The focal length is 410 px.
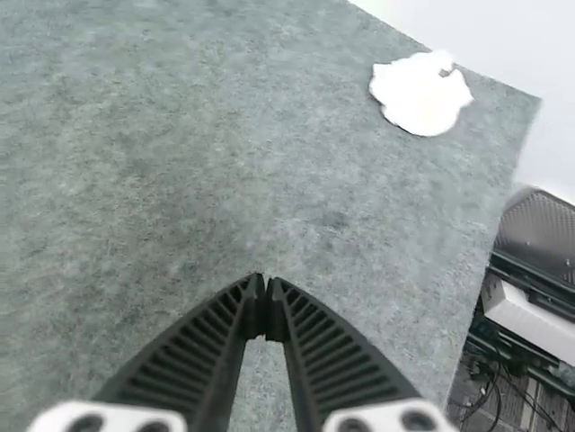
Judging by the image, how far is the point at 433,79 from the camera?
1.039ft

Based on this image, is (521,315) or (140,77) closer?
(140,77)

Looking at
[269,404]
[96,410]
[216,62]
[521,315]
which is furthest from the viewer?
[521,315]

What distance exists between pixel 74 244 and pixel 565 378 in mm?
1341

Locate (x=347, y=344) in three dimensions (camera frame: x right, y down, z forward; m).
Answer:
(0.016, 0.032, 0.098)

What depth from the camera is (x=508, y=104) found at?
0.327 m

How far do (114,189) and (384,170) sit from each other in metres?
0.171

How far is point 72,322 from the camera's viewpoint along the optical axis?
203 millimetres

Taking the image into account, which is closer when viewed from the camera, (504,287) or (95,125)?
(95,125)

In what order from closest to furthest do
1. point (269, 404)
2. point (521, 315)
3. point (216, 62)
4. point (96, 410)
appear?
point (96, 410)
point (269, 404)
point (216, 62)
point (521, 315)

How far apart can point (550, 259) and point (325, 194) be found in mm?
981

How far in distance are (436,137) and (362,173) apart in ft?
0.230

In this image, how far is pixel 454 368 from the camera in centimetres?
22.8

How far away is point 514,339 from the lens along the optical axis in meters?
1.120

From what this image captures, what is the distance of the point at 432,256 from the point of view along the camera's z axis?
0.843ft

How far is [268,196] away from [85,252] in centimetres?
10.6

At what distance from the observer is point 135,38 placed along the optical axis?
278 mm

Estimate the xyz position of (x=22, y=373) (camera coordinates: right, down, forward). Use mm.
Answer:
(-122, 75, 190)

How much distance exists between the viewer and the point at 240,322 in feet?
0.363

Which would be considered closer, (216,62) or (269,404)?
(269,404)

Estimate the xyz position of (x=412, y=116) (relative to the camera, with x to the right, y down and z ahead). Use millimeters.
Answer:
(95, -69, 300)

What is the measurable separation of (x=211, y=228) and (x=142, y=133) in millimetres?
74

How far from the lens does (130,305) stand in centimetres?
21.1
